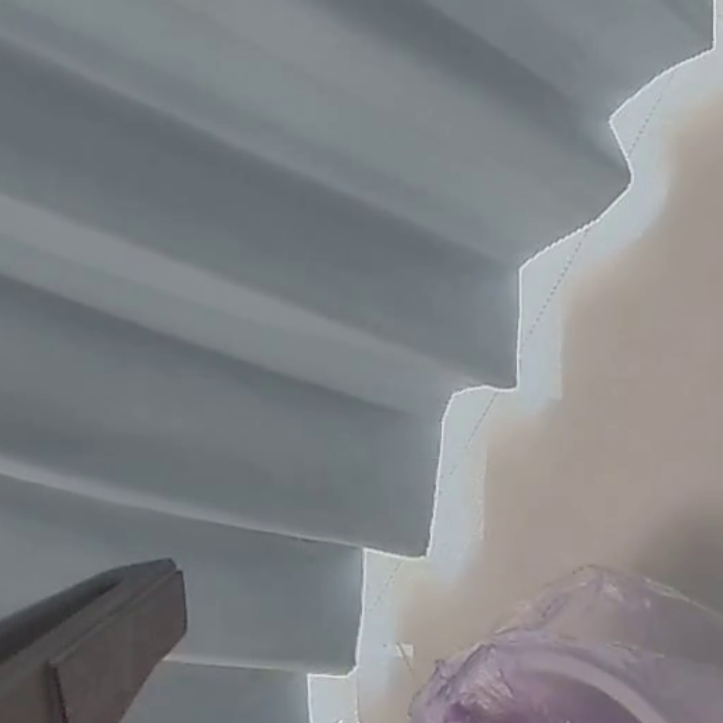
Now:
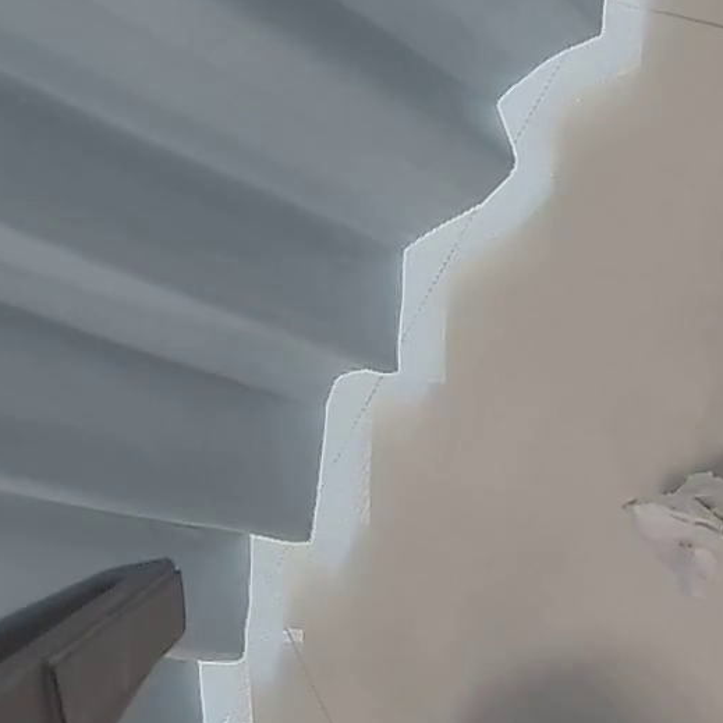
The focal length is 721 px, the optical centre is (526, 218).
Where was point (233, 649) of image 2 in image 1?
[343, 663]
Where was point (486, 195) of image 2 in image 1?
[602, 211]
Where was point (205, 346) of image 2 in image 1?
[326, 363]
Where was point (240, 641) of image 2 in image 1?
[350, 654]
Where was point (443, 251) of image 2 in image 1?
[559, 268]
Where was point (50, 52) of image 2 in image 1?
[178, 77]
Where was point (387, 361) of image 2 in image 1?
[506, 378]
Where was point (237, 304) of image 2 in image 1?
[361, 321]
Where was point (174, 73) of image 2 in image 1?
[300, 95]
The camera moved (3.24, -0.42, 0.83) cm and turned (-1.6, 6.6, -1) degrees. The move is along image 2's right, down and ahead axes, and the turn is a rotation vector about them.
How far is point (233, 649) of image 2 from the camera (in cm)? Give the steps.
In image 1: (343, 663)
Lens distortion: too large to triangulate
Depth by eye: about 72.3 cm
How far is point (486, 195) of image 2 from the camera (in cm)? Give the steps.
In image 1: (602, 211)
Lens distortion: small
With the camera's turn undone = (602, 211) rotated by (1.6, -6.6, 1) degrees = (519, 192)
Shift in x = 519 - 486 = 33 px
Pixels from centre = 519 - 526 = -7 px
Depth = (focal length * move right - pixels from centre * move ahead) / shift = (721 * 3.24 - (-7) * 0.83) / 33 = (2336.04 - (-5.81)) / 33 = 2341.85 / 33 = 71.0 cm
